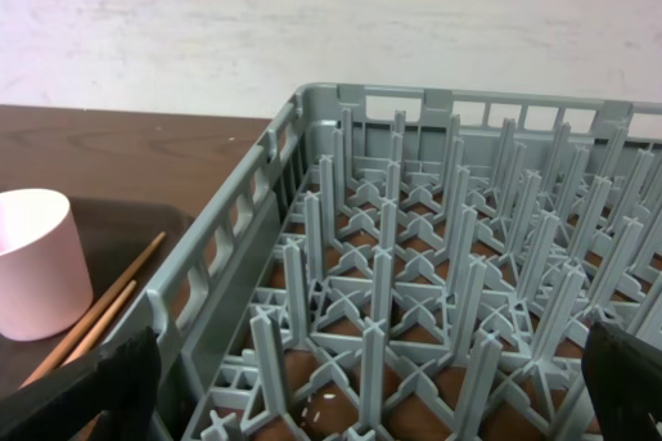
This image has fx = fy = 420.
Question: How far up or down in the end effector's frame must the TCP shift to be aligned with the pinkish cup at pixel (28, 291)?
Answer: down by 0.083 metres

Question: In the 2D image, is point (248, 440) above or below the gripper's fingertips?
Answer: below

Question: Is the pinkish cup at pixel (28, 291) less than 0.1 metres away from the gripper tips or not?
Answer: nope

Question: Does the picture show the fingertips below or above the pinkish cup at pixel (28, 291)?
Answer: below

